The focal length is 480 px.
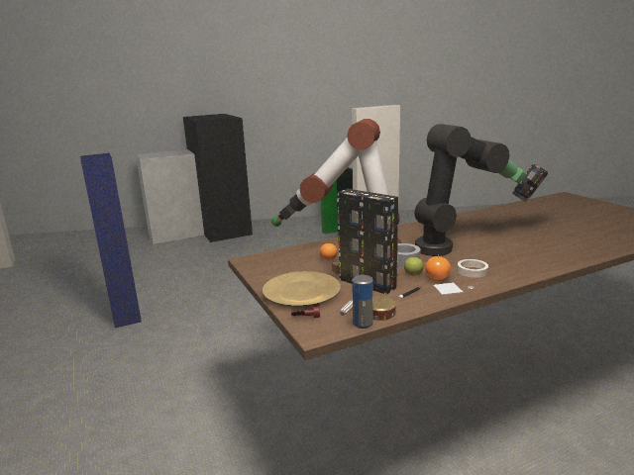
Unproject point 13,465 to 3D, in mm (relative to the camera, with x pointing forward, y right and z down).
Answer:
(1665, -1054, 793)

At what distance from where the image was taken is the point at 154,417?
6.145 ft

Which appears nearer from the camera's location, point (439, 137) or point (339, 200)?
point (339, 200)

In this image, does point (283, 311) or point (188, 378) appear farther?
point (188, 378)

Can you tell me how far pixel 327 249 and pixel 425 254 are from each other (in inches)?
13.90

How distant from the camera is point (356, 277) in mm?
1234

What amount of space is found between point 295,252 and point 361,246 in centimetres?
40.2

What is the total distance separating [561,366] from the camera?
2079 mm

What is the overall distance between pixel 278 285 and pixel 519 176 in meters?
0.965

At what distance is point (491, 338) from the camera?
7.567 feet

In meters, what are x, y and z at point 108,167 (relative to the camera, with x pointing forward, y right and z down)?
(2.299, -0.999, -0.335)

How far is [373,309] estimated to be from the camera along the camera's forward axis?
50.45 inches

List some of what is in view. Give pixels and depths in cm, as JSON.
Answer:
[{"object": "tile", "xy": [448, 288], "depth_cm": 144.8}, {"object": "plate", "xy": [301, 288], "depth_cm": 148.5}, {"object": "box", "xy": [368, 237], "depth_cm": 141.6}]

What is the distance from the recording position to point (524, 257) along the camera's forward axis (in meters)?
1.657

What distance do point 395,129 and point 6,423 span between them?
7.486ft

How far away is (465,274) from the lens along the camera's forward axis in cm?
153.1

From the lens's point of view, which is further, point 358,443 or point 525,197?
point 525,197

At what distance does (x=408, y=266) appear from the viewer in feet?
5.017
